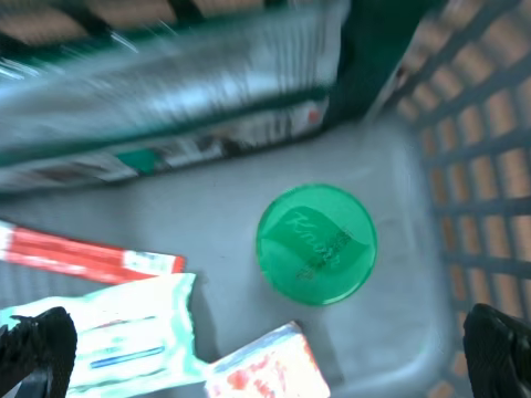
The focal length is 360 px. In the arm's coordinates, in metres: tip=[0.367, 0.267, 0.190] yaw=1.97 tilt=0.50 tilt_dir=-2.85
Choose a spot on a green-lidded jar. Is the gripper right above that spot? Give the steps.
Green-lidded jar: at (315, 239)
Going straight down, the gripper lands at: (266, 271)
Error right in the image ≈ 0.025 m
Error up in the image ≈ 0.016 m
Image right, in the arm's axes = (cos(yaw), sin(yaw)) = (cos(1.97), sin(1.97)) = (-0.389, 0.921)
Image up, in the arm's axes = (-sin(yaw), cos(yaw)) = (-0.921, -0.389)
Move = error right × image right + error up × image up = 0.025 × (-0.389, 0.921) + 0.016 × (-0.921, -0.389) = (-0.024, 0.017) m
Target = tip + move = (0.367, 0.267) + (-0.024, 0.017) = (0.343, 0.284) m
Distance to move = √((-0.024)² + 0.017²) = 0.029 m
Lined up (within 0.02 m)? 0.029 ≥ 0.02, so no
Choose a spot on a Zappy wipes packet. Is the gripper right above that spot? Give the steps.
Zappy wipes packet: at (136, 359)
Going straight down, the gripper lands at: (266, 271)
Error right in the image ≈ -0.086 m
Error up in the image ≈ -0.071 m
Image right, in the arm's axes = (cos(yaw), sin(yaw)) = (cos(1.97), sin(1.97)) = (-0.389, 0.921)
Image up, in the arm's axes = (-sin(yaw), cos(yaw)) = (-0.921, -0.389)
Move = error right × image right + error up × image up = -0.086 × (-0.389, 0.921) + (-0.071) × (-0.921, -0.389) = (0.099, -0.052) m
Target = tip + move = (0.367, 0.267) + (0.099, -0.052) = (0.466, 0.215) m
Distance to move = √(0.099² + (-0.052)²) = 0.112 m
Lined up (within 0.02 m)? 0.112 ≥ 0.02, so no
